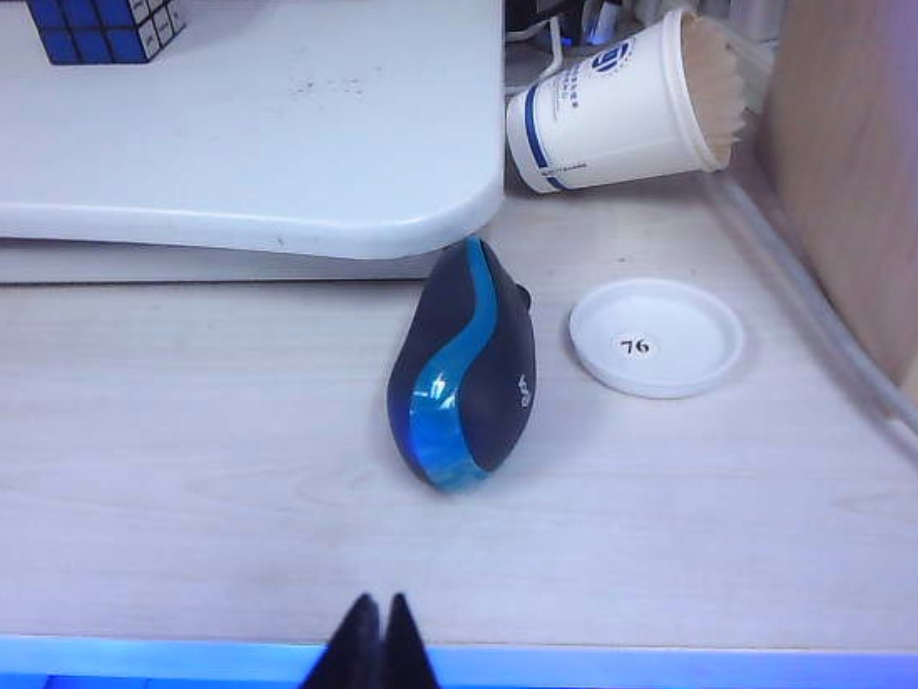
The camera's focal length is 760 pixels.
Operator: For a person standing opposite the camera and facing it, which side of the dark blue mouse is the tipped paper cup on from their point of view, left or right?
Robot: Left
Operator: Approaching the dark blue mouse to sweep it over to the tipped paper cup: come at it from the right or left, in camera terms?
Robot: Left
